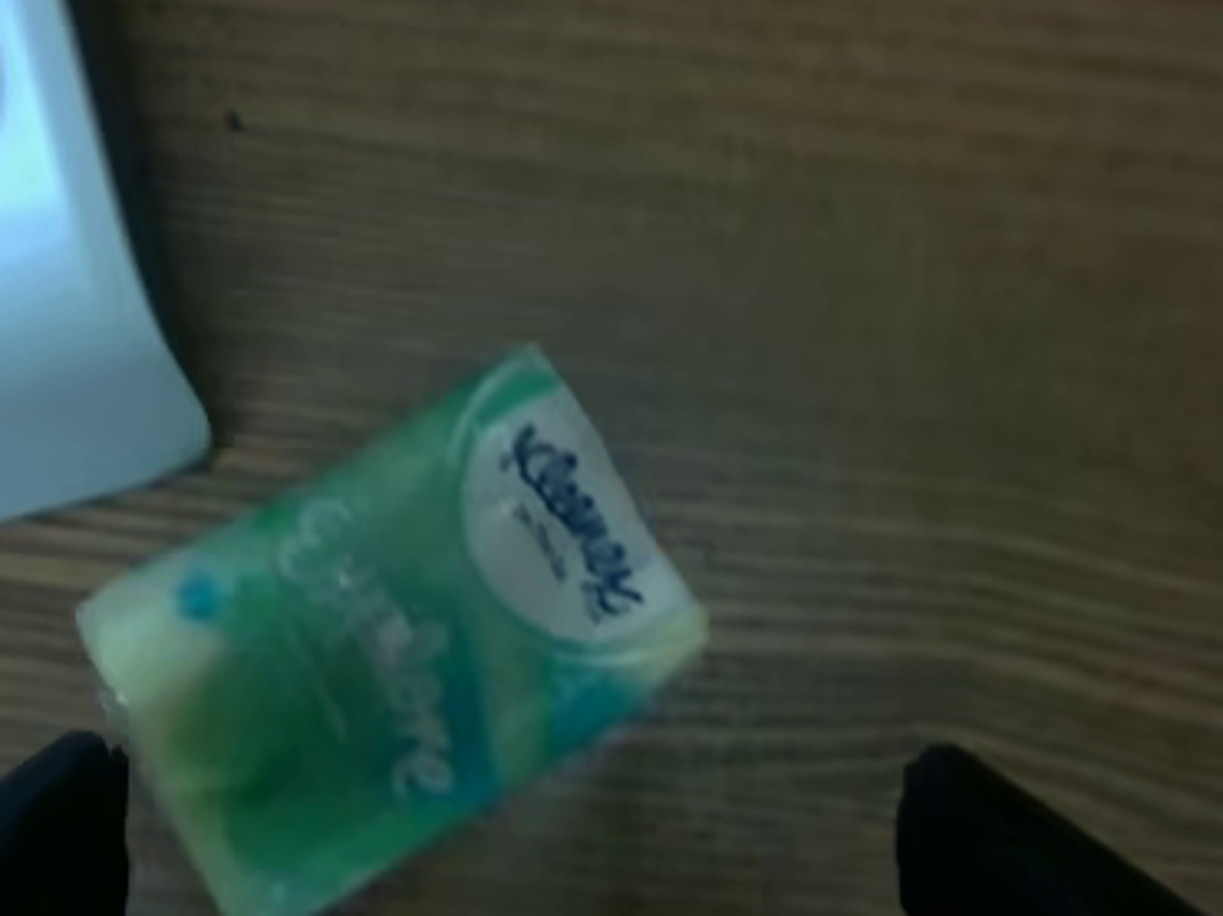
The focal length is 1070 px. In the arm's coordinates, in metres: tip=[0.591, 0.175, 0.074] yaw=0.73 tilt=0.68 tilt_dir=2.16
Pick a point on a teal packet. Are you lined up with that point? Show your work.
Teal packet: at (387, 644)
Spot straight below the gripper: (498, 752)
Offset right in the picture ≈ -0.015 m
Offset up in the picture ≈ 0.015 m
Picture right, in the arm's axes = (cos(yaw), sin(yaw)) = (cos(0.73), sin(0.73)) = (0.745, 0.667)
Picture up, in the arm's axes = (-sin(yaw), cos(yaw)) = (-0.667, 0.745)
Move = offset right × picture right + offset up × picture up = -0.015 × (0.745, 0.667) + 0.015 × (-0.667, 0.745) = (-0.021, 0.001) m
Goal = tip + move = (0.591, 0.175) + (-0.021, 0.001) = (0.570, 0.176) m
Distance to move = √((-0.021)² + 0.001²) = 0.021 m
Lined up (within 0.02 m)? 0.021 ≥ 0.02, so no
